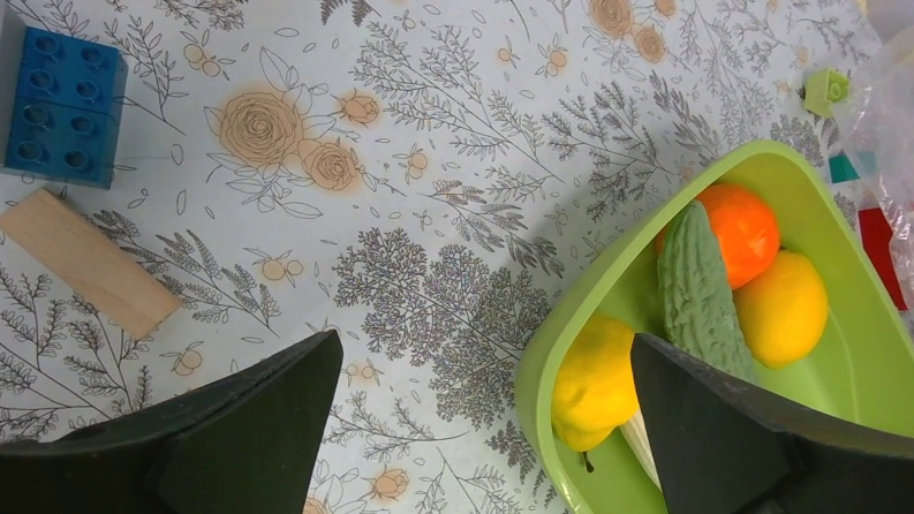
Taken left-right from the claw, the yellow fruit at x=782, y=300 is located 8.3in right.
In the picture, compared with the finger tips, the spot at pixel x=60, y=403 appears lower.
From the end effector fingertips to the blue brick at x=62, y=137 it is 8.6in.
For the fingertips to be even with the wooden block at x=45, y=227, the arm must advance 3.0in.
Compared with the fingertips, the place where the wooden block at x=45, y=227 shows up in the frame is higher.
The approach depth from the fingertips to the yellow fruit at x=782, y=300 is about 5.3in.
